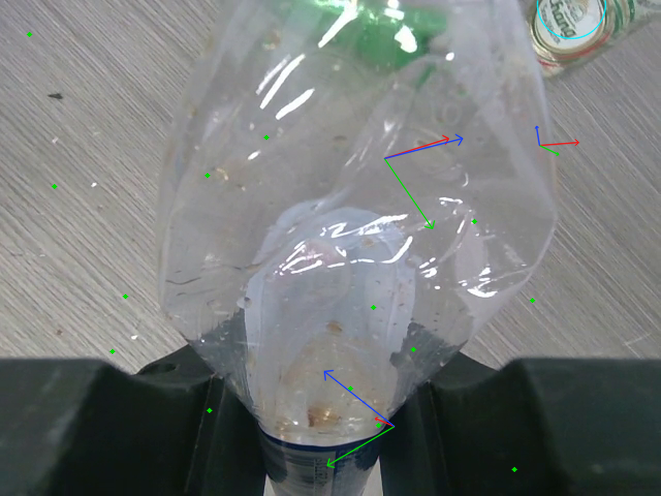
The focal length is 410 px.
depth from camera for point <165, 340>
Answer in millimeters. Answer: 240 millimeters
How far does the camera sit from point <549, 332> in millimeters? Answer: 304 millimeters
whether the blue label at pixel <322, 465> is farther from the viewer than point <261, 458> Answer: nope
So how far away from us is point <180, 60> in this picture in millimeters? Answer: 264 millimeters
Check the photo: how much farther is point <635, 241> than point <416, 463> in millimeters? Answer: 269 millimeters
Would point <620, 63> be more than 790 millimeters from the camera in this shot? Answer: nope
